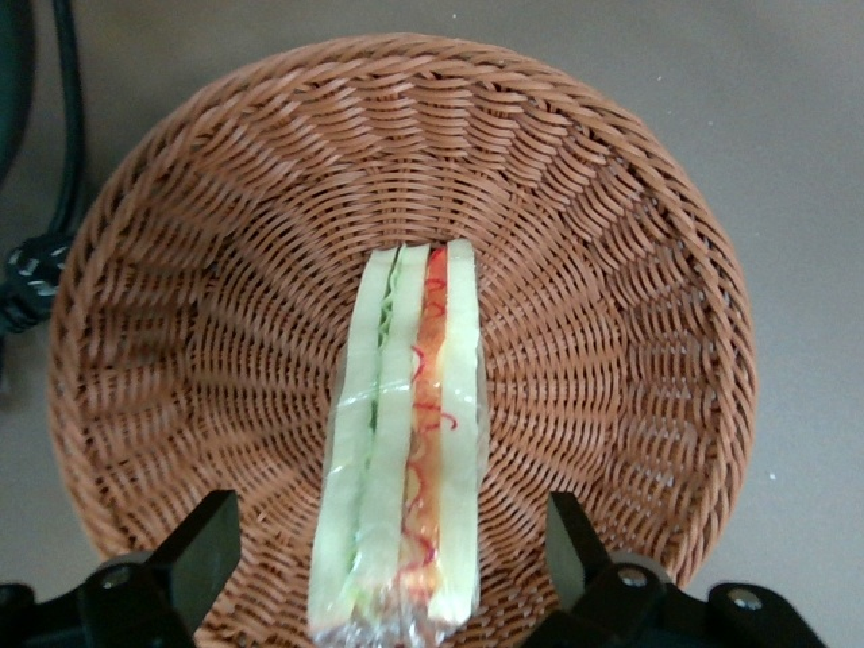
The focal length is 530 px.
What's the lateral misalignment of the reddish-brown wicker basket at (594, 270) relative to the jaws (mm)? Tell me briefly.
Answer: 89 millimeters right, more or less.
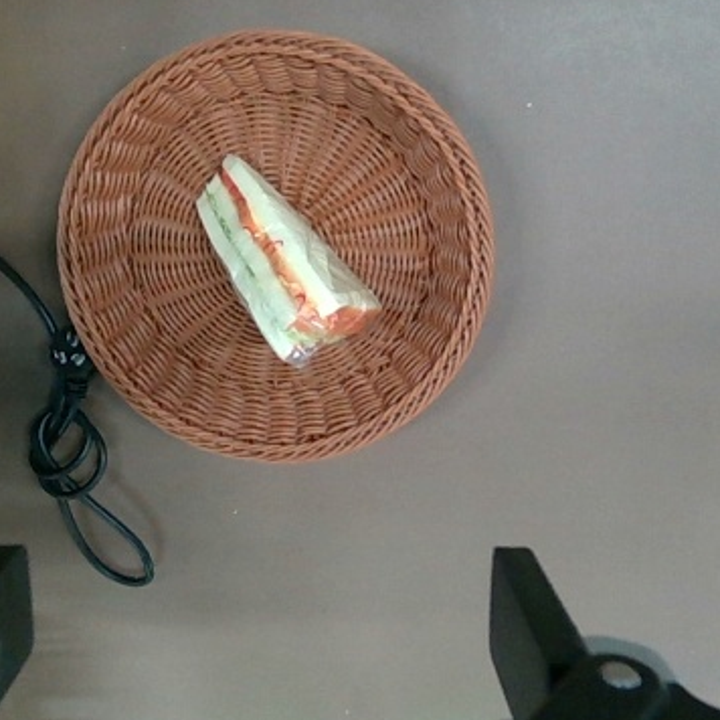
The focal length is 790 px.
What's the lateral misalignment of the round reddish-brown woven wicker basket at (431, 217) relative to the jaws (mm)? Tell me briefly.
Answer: 89 millimeters right, more or less.
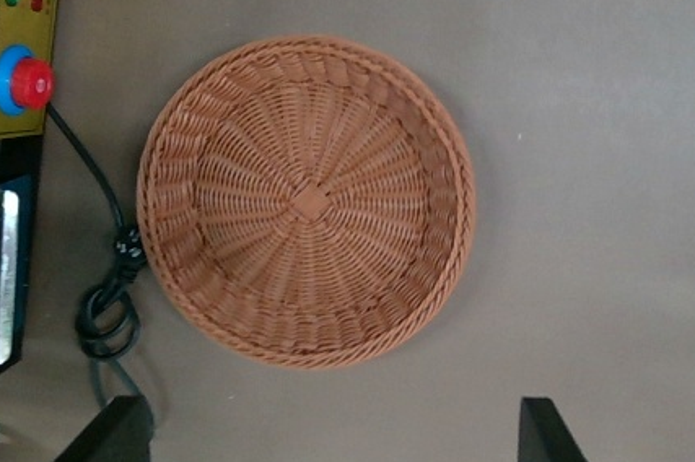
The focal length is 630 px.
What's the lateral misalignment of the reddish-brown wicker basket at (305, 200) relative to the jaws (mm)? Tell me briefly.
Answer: 59 millimeters left, more or less.
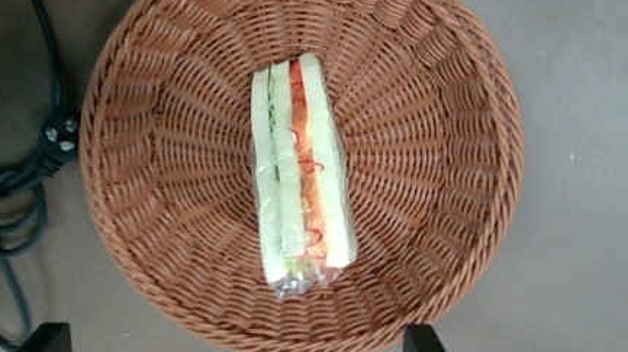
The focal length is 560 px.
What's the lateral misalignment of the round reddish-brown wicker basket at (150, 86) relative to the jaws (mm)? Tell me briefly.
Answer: 82 millimeters left, more or less.
